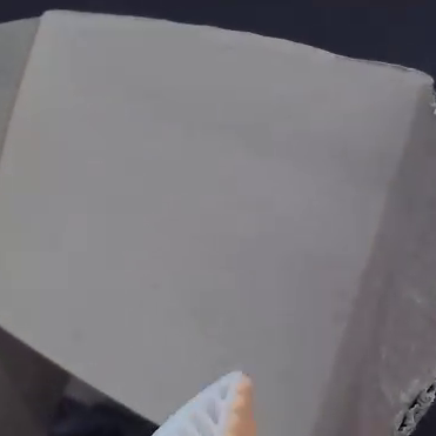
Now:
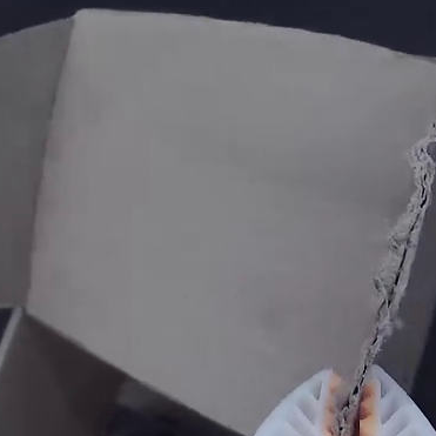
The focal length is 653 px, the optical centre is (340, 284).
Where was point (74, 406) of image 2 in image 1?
[24, 398]
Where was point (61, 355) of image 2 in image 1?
[9, 349]
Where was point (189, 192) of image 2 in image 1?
[116, 189]
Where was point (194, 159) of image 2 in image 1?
[120, 157]
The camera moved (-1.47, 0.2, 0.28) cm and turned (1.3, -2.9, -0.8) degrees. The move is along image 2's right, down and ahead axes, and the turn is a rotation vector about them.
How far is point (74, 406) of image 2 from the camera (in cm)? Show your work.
Same point in image 1: (24, 398)
Lens distortion: too large to triangulate
Depth ≈ 28.8 cm
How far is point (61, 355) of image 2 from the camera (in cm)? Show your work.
Same point in image 1: (9, 349)
Lens distortion: too large to triangulate
Depth ≈ 27.0 cm
